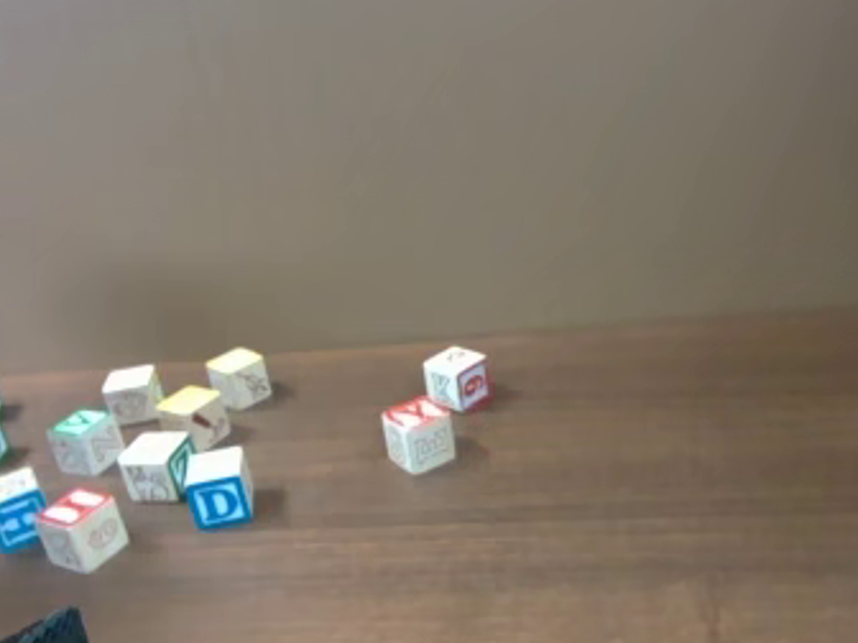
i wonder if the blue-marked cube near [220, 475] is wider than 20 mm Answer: yes
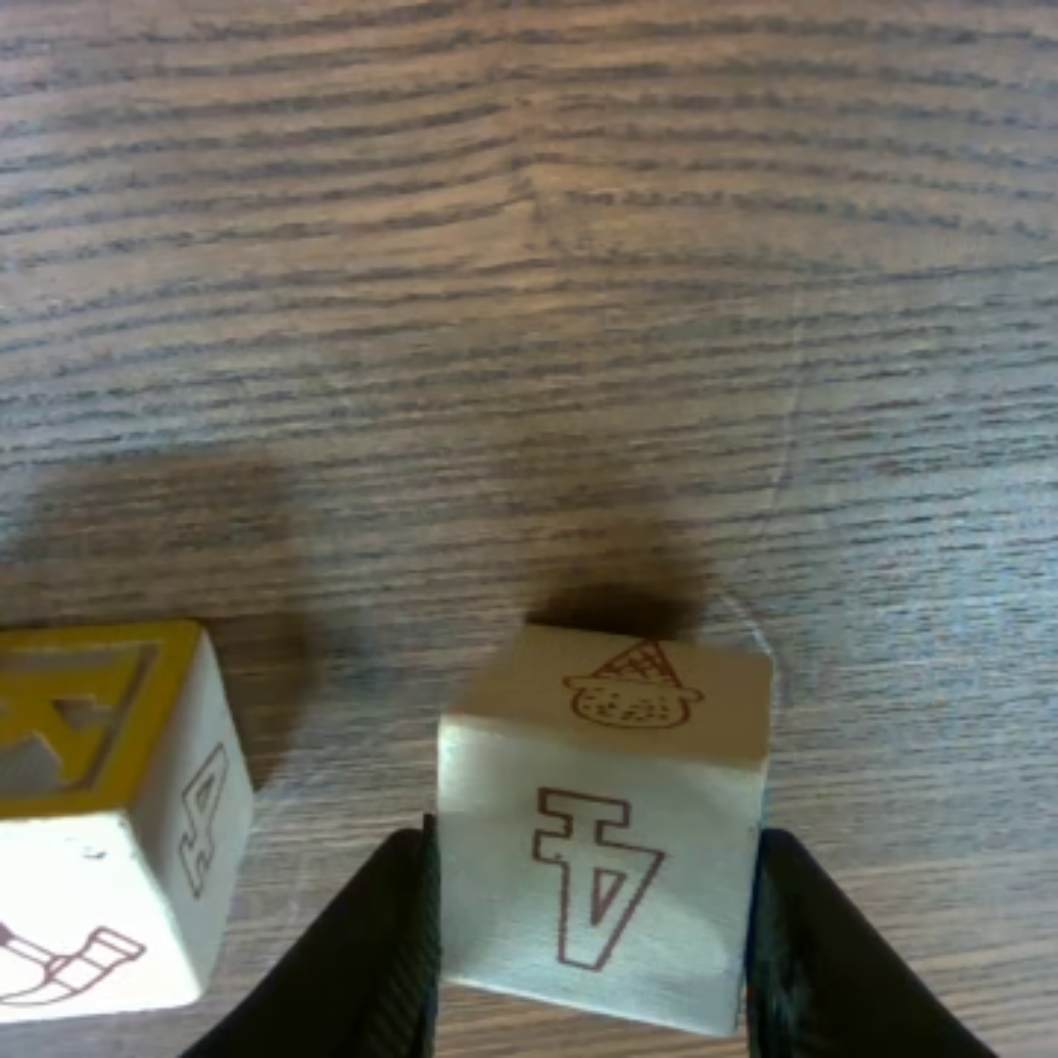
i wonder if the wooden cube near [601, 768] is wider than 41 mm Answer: no
